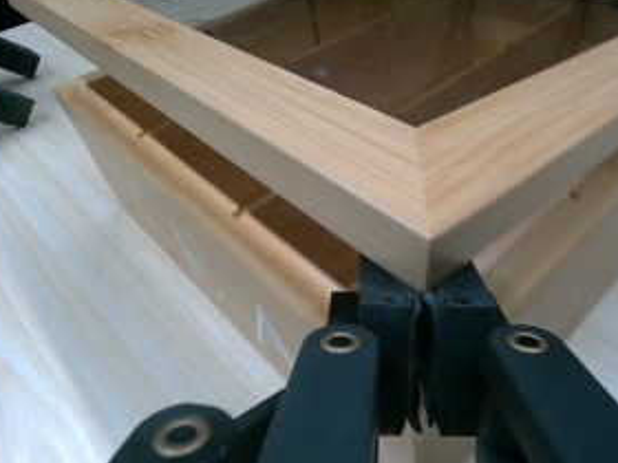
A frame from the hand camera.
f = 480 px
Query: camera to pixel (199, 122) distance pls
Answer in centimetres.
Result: about 12.8 centimeters
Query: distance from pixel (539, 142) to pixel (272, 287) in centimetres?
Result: about 6.8 centimeters
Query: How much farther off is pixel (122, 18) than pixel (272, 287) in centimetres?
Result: about 7.7 centimeters
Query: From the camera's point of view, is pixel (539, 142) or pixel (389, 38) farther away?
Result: pixel (389, 38)
